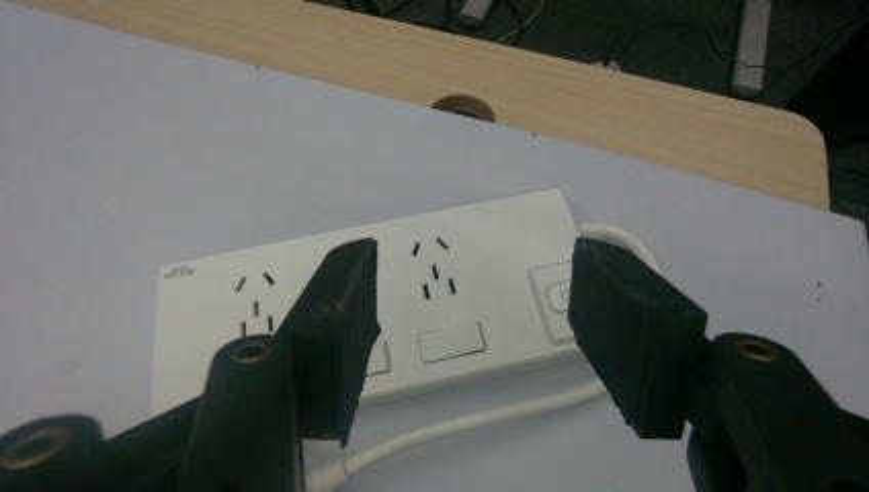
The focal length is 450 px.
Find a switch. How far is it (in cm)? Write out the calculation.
Position in the image: (453, 343)
Edges: (420, 349), (482, 335)
Size in the image = √((482 - 420)² + (349 - 335)²) = 64 px
Physical size ≈ 2.9 cm
Distance = focal length · physical size / size in the image = 450 · 2.9 / 64 = 20.4 cm
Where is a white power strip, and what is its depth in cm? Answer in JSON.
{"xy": [472, 261], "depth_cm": 22.1}
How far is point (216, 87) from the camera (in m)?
0.308
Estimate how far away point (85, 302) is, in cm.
24.2
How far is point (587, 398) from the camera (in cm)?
20.5
